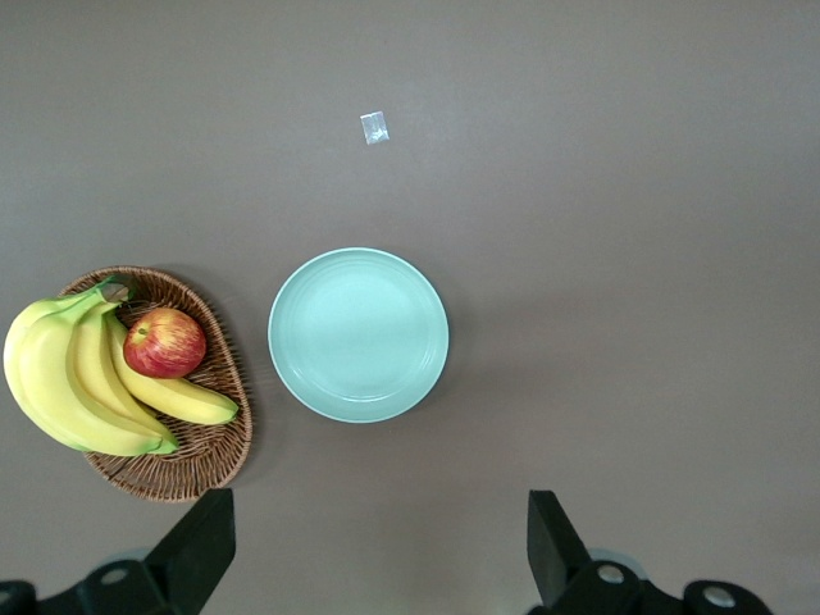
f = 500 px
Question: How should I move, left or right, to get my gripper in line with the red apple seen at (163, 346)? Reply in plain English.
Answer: Horizontally, the red apple seen at (163, 346) is offset from the gripper to the left.

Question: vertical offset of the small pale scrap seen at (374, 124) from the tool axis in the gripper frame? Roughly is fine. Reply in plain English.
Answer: The TCP, moving up or down in gripper coordinates to center on the small pale scrap seen at (374, 124), needs to go 9 inches up.

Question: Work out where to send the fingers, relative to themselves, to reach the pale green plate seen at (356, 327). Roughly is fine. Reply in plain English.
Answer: Expressed in the hand's own frame, the displacement to the pale green plate seen at (356, 327) is 2 inches to the left, 0 inches up and 16 inches forward.

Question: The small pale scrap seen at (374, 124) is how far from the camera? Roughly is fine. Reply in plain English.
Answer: The distance between the lens and the small pale scrap seen at (374, 124) is 21 inches.

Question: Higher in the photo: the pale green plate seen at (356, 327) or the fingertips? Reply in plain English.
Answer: The pale green plate seen at (356, 327) is higher in the photo.

